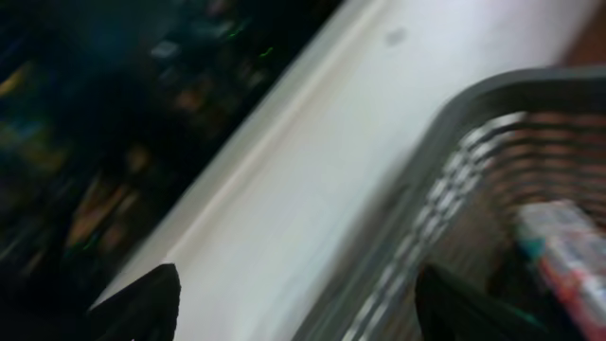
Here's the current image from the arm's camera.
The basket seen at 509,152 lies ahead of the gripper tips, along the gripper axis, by 257 mm.
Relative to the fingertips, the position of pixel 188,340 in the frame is lower.
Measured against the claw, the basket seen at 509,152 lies right.
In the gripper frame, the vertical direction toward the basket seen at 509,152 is down.
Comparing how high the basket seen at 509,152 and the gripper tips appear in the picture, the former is higher.
